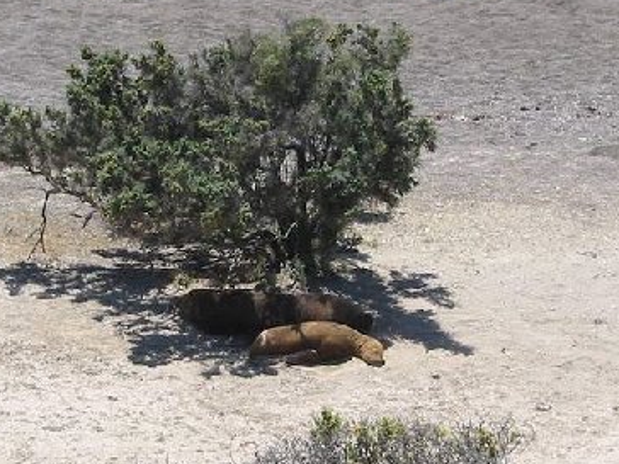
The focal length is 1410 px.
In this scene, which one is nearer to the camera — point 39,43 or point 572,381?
point 572,381

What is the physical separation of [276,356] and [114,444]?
2.25 m

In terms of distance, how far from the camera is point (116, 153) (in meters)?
13.0

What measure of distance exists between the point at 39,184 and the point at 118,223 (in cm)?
357

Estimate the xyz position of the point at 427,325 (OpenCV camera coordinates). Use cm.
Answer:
(105, 83, 1269)

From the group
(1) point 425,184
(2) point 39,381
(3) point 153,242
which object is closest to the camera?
(2) point 39,381

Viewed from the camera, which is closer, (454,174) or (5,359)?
(5,359)

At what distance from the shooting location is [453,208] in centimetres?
1602

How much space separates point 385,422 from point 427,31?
17839 mm

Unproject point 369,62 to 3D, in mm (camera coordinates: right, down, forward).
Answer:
(579, -1633, 13532)

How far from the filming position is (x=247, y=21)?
2397cm

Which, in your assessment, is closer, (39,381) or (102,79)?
(39,381)

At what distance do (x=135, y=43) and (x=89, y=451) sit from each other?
13.5 metres

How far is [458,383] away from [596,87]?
11391mm

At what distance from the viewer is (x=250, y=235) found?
13.4m

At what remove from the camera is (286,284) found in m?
13.2

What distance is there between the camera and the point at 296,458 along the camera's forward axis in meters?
7.09

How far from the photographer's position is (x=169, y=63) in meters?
13.6

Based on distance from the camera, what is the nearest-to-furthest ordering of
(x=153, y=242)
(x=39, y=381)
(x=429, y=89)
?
1. (x=39, y=381)
2. (x=153, y=242)
3. (x=429, y=89)

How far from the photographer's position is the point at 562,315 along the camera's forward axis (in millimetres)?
12985

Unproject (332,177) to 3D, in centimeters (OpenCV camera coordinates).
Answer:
(20, -48, 1254)

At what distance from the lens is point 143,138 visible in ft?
43.7

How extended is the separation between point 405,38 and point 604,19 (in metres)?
12.9
